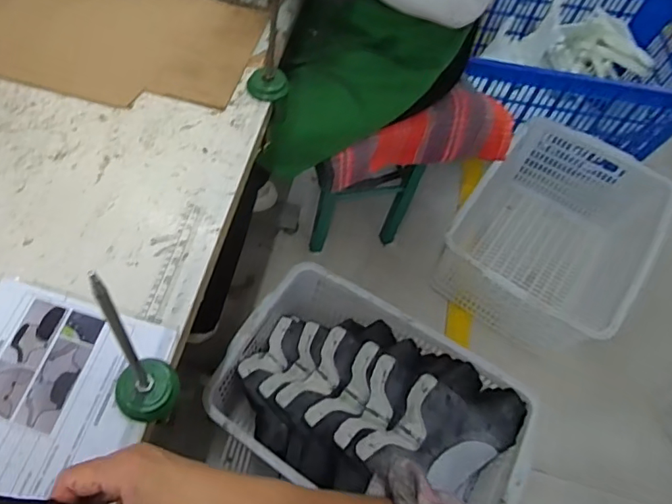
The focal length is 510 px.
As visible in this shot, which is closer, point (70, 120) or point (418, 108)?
point (70, 120)

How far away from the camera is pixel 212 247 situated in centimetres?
58.5

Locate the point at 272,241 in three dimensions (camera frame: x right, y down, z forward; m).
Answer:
(-0.180, -0.028, 1.405)

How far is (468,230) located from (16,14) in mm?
1194

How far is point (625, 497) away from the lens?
147.1cm

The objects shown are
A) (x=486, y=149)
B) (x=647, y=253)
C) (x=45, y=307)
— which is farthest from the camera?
(x=647, y=253)

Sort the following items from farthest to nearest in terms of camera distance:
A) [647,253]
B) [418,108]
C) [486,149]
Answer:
[647,253] > [486,149] > [418,108]

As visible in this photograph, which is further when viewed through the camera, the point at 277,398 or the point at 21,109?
the point at 277,398

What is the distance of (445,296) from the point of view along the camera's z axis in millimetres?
1394

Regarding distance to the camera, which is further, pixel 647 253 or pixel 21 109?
pixel 647 253

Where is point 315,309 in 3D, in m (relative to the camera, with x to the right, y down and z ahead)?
(-0.053, 0.134, 1.206)

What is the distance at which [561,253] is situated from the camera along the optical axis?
4.837ft

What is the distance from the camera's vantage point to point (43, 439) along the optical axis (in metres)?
0.451

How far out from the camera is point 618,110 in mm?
1425

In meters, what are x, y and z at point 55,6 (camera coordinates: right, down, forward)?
(-0.450, -0.396, 0.748)

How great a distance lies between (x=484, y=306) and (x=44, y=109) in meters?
1.121

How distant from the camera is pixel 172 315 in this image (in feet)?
1.761

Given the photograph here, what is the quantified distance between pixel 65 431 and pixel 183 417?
687 millimetres

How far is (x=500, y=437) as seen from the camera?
1046 mm

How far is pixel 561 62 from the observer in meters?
1.570

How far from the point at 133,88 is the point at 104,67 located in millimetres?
64

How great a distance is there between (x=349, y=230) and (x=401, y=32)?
27.36 inches

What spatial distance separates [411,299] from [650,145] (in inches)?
29.36
